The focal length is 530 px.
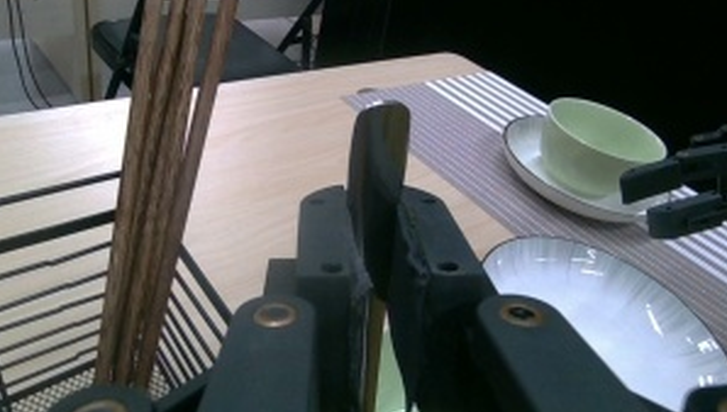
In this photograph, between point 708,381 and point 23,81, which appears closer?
point 708,381

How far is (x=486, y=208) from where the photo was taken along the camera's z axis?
0.526 metres

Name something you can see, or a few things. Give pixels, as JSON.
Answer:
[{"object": "black wire basket", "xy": [8, 237]}]

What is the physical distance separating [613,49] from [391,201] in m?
1.409

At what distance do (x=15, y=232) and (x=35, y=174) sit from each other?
0.070m

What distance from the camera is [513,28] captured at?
58.22 inches

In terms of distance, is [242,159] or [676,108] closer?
[242,159]

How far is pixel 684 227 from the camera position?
1.131 ft

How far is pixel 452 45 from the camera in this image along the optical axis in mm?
1628

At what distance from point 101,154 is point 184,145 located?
0.277m

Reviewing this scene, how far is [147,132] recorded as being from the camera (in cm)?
21.3

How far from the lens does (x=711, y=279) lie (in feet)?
1.730

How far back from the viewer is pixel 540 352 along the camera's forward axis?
0.065 meters

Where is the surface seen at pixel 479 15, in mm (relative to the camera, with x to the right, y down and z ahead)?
(329, -548, 1542)

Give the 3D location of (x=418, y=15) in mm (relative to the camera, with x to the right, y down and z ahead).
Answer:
(170, -605, 1687)

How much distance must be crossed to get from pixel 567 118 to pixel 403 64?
0.844ft

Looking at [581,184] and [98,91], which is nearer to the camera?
[581,184]

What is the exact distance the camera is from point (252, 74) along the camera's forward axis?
1138mm
